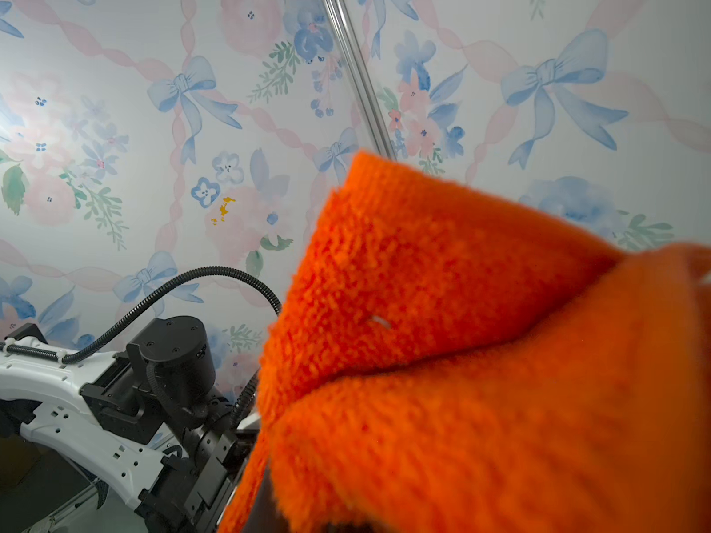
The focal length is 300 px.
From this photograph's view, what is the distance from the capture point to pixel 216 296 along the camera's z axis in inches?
27.45

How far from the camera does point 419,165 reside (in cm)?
79.8

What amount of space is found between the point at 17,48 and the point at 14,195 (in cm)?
24.2

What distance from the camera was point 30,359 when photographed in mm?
301

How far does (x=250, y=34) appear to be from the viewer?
0.637 meters

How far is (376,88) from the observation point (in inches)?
30.45

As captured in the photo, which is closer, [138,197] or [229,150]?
[138,197]

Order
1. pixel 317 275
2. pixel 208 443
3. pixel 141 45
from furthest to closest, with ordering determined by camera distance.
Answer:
pixel 141 45, pixel 208 443, pixel 317 275

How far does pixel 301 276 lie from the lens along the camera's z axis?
6.3 centimetres

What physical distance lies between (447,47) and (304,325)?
67.8 centimetres

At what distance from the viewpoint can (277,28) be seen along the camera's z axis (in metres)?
0.665

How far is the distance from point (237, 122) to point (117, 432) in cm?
60.2

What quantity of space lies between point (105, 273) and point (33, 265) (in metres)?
0.126

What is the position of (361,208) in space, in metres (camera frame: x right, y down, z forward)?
(0.001, -0.011, 0.059)

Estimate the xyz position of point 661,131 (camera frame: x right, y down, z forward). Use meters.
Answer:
(0.376, -0.157, 0.437)

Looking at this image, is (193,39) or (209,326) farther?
(209,326)

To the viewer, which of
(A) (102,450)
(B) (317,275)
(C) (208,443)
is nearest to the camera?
(B) (317,275)

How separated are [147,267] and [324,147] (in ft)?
1.667

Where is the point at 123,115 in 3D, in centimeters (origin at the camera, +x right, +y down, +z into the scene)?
(-46.4, -28.3, 53.4)

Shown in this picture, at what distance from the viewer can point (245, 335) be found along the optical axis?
0.756 metres

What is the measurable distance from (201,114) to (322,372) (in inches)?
28.29

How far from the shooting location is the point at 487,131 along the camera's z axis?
2.007 feet

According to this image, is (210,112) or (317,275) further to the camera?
(210,112)
